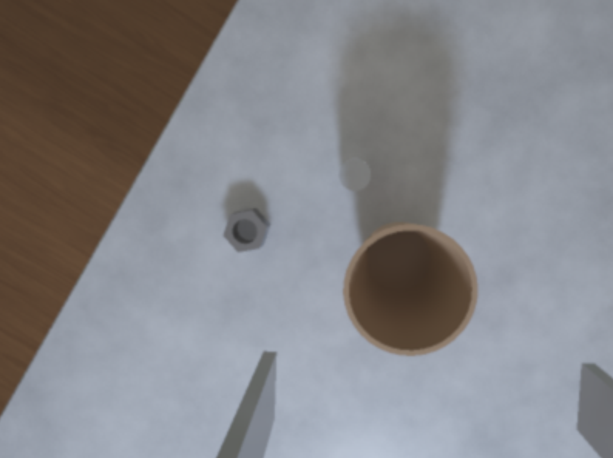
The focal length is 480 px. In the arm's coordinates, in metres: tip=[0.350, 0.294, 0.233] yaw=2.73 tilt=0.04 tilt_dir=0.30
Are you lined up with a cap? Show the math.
Cap: pixel (354, 175)
Spot straight below the gripper: (388, 252)
Offset right in the picture ≈ -0.025 m
Offset up in the picture ≈ 0.052 m
Picture right, in the arm's axes = (cos(yaw), sin(yaw)) = (cos(2.73), sin(2.73)) = (-0.916, 0.400)
Picture up, in the arm's axes = (-sin(yaw), cos(yaw)) = (-0.400, -0.916)
Move = offset right × picture right + offset up × picture up = -0.025 × (-0.916, 0.400) + 0.052 × (-0.400, -0.916) = (0.002, -0.058) m
Target = tip + move = (0.350, 0.294) + (0.002, -0.058) = (0.352, 0.236) m
Length of the move = √(0.002² + (-0.058)²) = 0.058 m
Lined up (within 0.02 m)? 0.058 ≥ 0.02, so no
